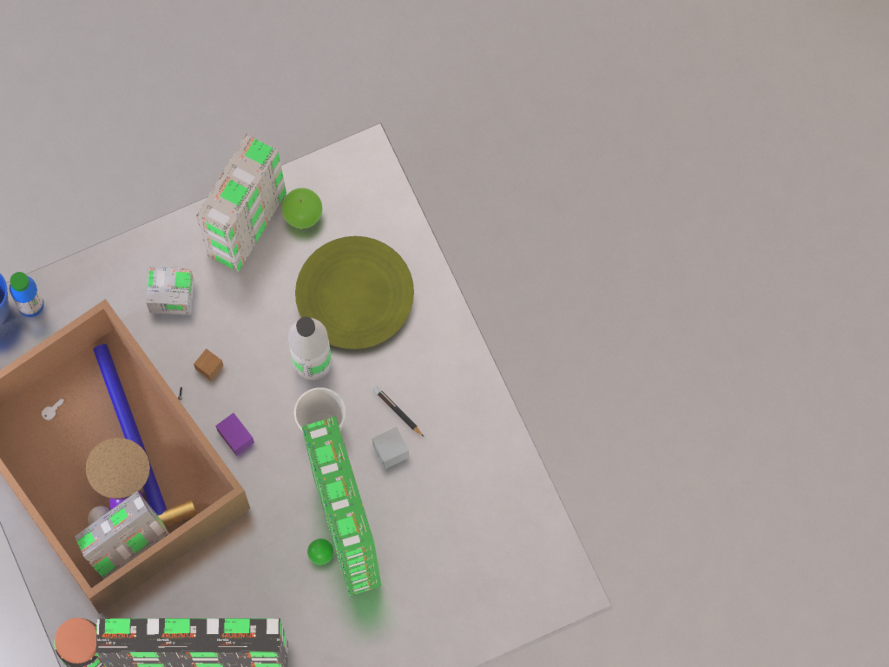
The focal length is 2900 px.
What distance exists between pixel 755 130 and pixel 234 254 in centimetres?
137.9

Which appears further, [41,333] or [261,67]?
[261,67]

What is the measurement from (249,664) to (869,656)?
138.6 cm

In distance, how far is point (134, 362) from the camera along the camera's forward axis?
4.833 meters

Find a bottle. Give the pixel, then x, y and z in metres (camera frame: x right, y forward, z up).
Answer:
[26, 294], at (-0.688, 4.768, 0.064)

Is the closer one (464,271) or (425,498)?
(425,498)

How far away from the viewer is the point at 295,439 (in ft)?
15.723

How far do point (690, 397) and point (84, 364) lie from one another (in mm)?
1312

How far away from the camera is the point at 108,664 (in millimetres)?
4596

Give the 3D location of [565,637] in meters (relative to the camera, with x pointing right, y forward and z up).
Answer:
(0.228, 5.446, -0.572)

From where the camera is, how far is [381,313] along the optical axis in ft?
15.916

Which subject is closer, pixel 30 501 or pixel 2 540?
pixel 30 501

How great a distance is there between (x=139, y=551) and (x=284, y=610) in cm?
25.5

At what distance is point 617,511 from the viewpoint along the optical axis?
18.100 feet

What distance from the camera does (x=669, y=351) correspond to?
18.406 feet

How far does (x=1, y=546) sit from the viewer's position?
5.515m

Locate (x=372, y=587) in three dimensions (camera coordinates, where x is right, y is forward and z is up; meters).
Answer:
(-0.116, 4.705, -0.412)

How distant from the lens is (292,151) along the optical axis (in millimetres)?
5745
